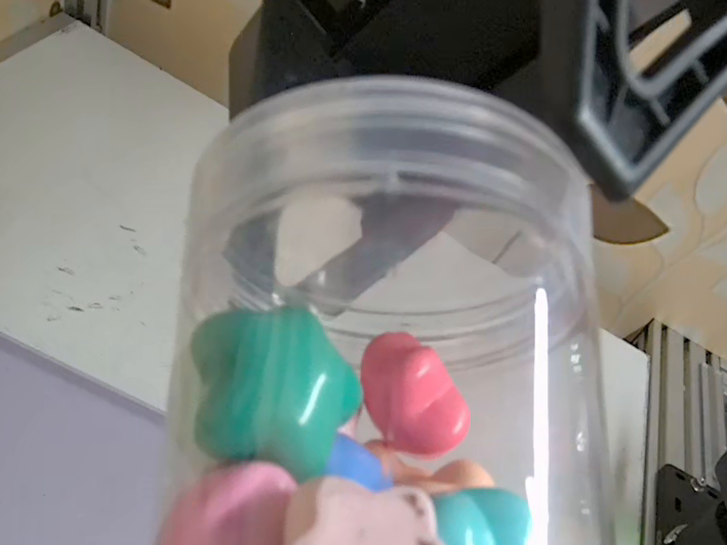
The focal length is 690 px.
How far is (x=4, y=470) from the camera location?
407 mm

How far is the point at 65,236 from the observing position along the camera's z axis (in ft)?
1.843

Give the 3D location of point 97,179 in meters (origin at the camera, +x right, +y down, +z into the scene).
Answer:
(-0.231, -0.070, 0.622)

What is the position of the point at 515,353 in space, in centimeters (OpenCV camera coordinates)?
(2.0, 1.0, 8.9)

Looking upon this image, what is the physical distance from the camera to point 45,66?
0.709m

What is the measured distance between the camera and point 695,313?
782 mm

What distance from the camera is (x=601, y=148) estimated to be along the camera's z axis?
105mm

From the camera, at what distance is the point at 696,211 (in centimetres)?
72.8

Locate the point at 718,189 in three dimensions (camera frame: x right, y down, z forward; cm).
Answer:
(35.6, -7.3, 71.1)

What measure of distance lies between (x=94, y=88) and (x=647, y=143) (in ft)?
2.251

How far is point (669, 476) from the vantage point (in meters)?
0.608

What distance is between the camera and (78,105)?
0.683 metres

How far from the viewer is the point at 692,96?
11.4 cm
